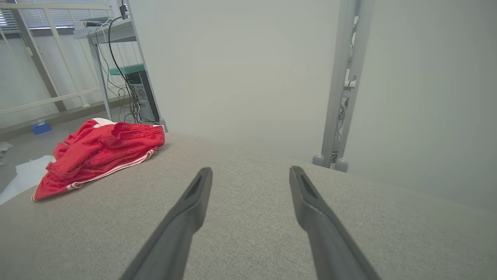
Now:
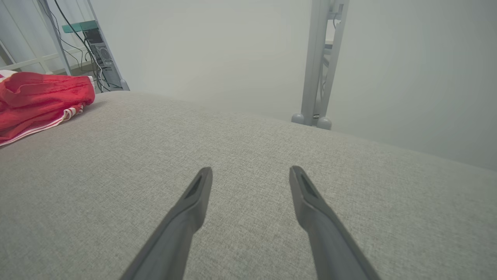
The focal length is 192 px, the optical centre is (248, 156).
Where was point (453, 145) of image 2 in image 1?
[456, 186]
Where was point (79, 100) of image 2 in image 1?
[156, 143]
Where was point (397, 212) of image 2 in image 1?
[404, 237]
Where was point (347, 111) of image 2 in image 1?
[362, 154]
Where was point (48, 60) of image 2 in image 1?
[87, 94]
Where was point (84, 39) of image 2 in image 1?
[126, 80]
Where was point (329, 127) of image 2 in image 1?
[345, 169]
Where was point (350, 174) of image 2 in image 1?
[371, 209]
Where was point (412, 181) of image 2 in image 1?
[415, 216]
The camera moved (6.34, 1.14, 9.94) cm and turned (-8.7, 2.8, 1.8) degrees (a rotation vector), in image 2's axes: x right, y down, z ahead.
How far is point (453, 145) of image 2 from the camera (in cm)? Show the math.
In image 1: (456, 186)
Lens distortion: too large to triangulate
Depth ≈ 41.1 cm
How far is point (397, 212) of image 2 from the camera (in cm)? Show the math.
In image 1: (404, 237)
Lens distortion: too large to triangulate
Depth ≈ 15.3 cm
